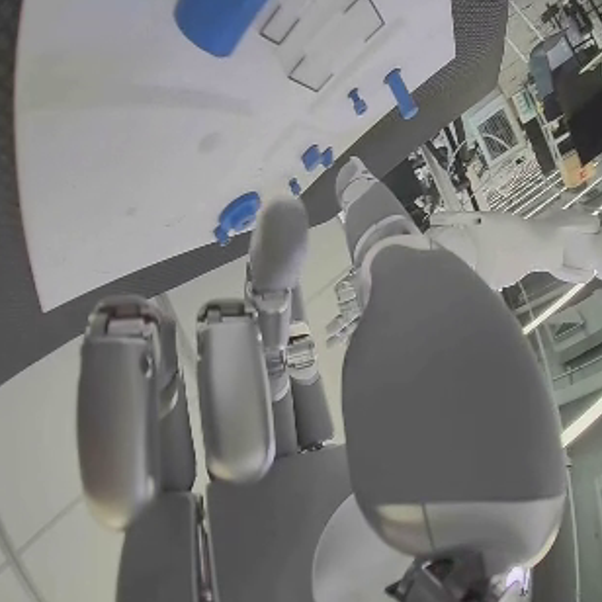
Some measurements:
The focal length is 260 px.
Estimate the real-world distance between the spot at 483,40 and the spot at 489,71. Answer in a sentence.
I get 160 millimeters.
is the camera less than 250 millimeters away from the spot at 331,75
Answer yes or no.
yes
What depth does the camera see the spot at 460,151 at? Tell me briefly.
Somewhere near 647 millimeters.
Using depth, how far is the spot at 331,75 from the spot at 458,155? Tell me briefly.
About 681 millimeters, straight-line.
